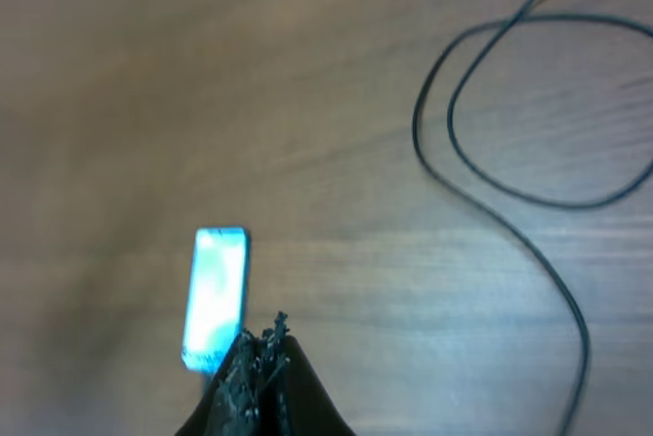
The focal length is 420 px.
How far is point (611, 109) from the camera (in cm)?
34.5
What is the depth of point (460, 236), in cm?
37.6
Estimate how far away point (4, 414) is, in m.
0.62
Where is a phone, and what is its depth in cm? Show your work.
Position in the image: (221, 243)
Edge pixels: (207, 373), (225, 228)
Apparent size = √((225 - 207)² + (373 - 228)²) = 146 px
Real size ≈ 16.5 cm
Distance = focal length · real size / apparent size = 420 · 16.5 / 146 = 47.5 cm
